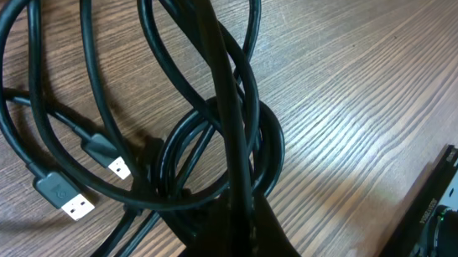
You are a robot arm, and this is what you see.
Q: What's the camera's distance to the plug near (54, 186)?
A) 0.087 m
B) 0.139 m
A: B
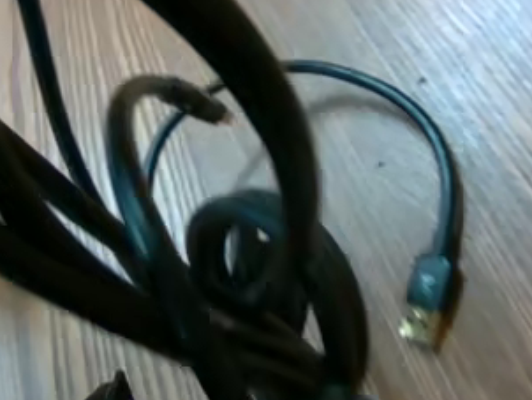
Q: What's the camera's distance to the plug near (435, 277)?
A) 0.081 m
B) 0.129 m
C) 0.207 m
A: C
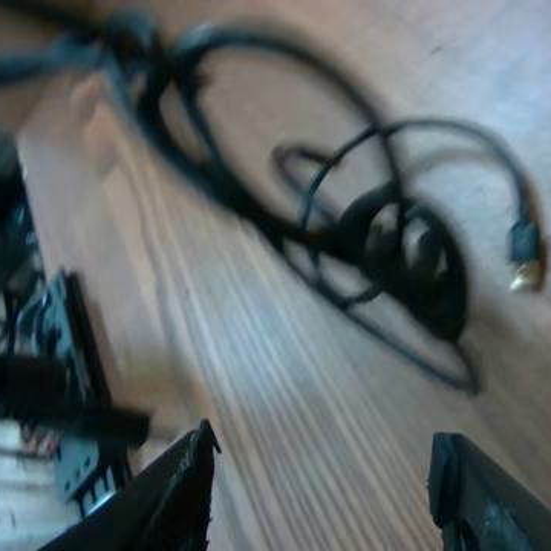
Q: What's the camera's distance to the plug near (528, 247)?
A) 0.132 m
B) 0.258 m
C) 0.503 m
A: B
